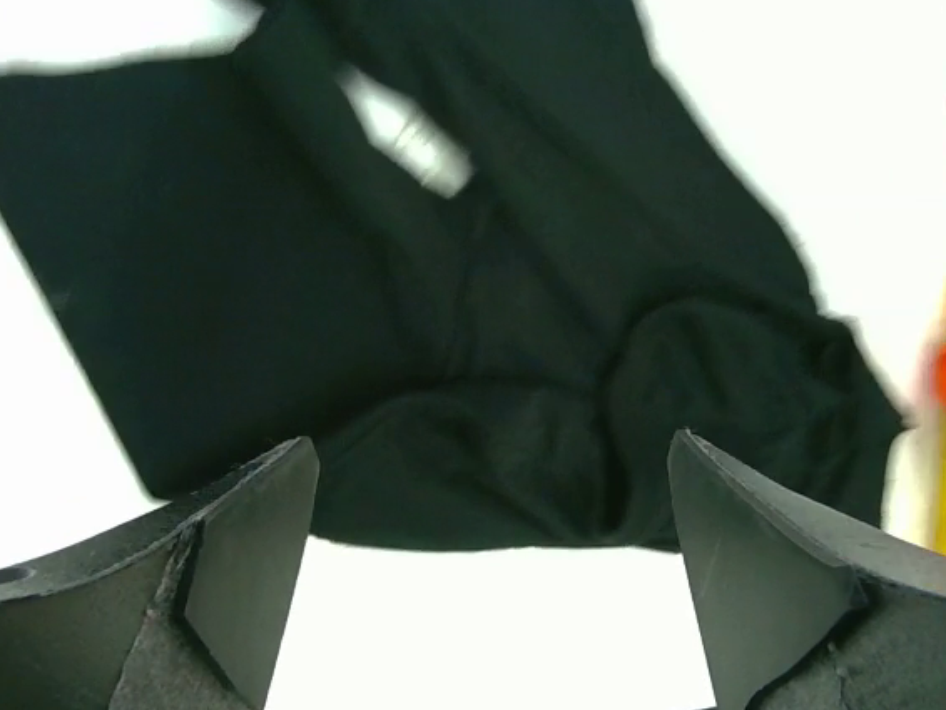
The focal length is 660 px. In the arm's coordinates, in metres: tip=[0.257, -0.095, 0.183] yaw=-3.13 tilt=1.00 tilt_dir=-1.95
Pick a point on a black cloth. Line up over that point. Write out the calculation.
Black cloth: at (493, 353)
Spot straight below the gripper: (300, 418)
Offset right in the image ≈ 0.100 m
Offset up in the image ≈ 0.031 m
Image right, in the arm's axes = (cos(yaw), sin(yaw)) = (cos(-3.13), sin(-3.13)) = (-1.000, -0.012)
Image up, in the arm's axes = (-sin(yaw), cos(yaw)) = (0.012, -1.000)
Move = offset right · image right + offset up · image up = 0.100 · (-1.000, -0.012) + 0.031 · (0.012, -1.000) = (-0.100, -0.032) m
New position = tip + move = (0.257, -0.095) + (-0.100, -0.032) = (0.157, -0.127) m
Distance to move = √((-0.100)² + (-0.032)²) = 0.105 m
Lined up already (within 0.02 m)? 0.105 ≥ 0.02, so no
